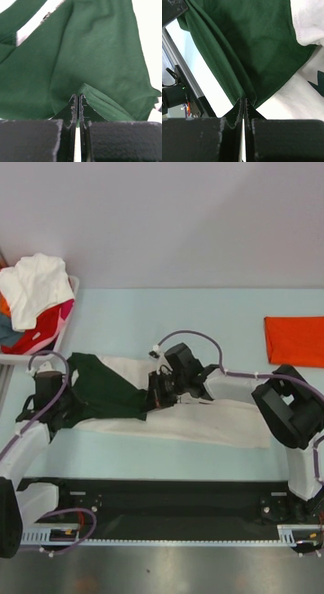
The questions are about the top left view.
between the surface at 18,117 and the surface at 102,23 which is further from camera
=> the surface at 102,23
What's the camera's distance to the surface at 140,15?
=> approx. 21.6 cm
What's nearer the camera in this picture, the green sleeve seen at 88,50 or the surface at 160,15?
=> the green sleeve seen at 88,50
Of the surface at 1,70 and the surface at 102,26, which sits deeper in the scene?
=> the surface at 102,26
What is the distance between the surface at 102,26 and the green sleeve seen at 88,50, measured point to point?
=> approx. 4.0 cm
